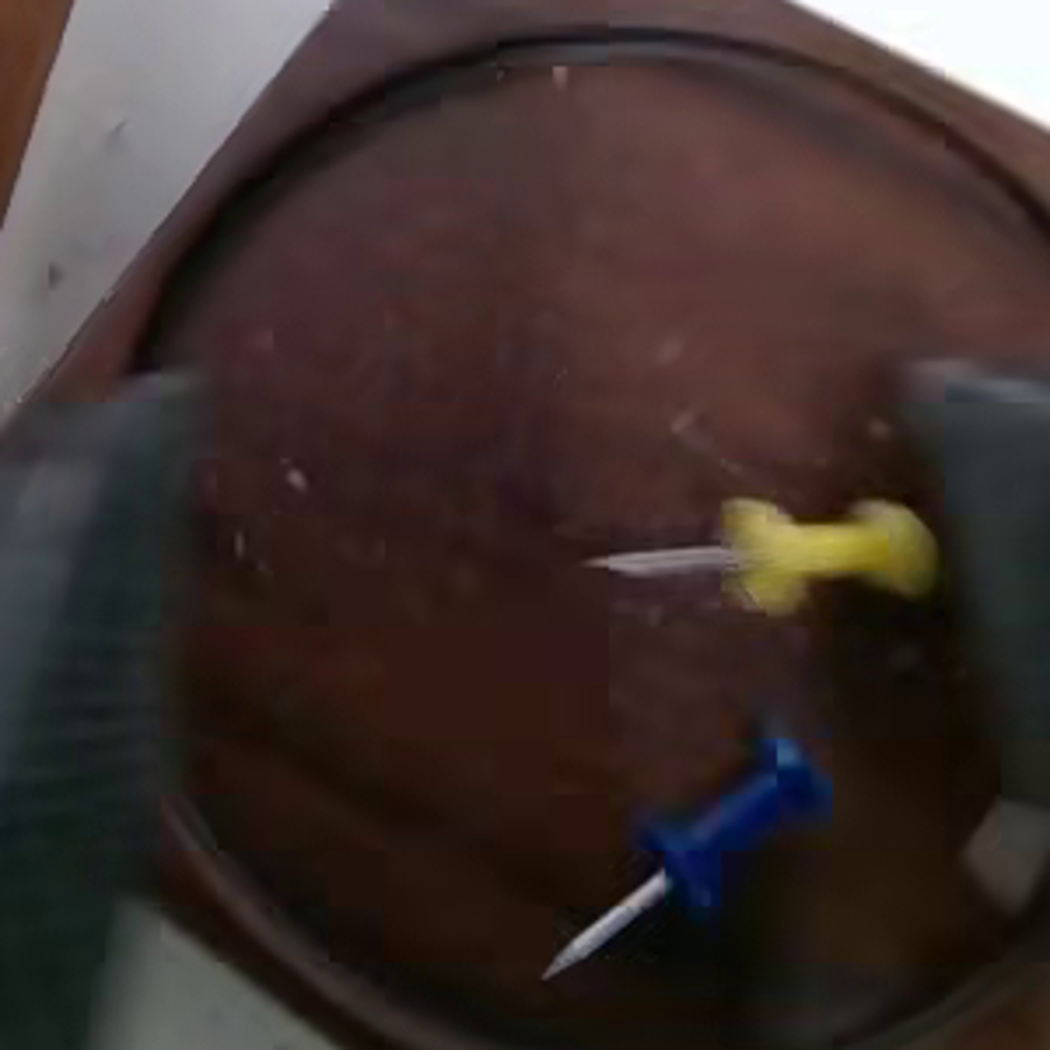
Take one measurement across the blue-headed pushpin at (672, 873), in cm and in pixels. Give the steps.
Physical size ≈ 2.3 cm
Edge pixels: (568, 968), (804, 754)
Size in the image = √((804 − 568)² + (968 − 754)²) = 319 px
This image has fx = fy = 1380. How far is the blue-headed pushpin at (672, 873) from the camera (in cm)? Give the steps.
Depth = focal length × physical size / size in the image = 1380 × 2.3 / 319 = 9.9 cm
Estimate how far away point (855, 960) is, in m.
0.095
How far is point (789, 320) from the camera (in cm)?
11.4
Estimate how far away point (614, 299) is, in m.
0.115
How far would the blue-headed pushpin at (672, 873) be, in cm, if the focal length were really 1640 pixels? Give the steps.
Depth = focal length × physical size / size in the image = 1640 × 2.3 / 319 = 11.8 cm
